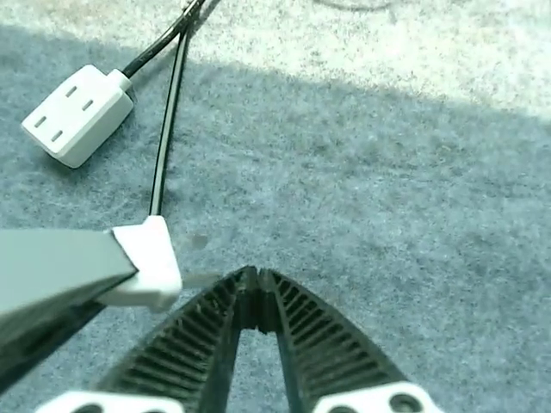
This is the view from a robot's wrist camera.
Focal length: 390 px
- Could you tell me how long the outlet socket is in the real world? A rough figure will do.
- 6 centimetres.
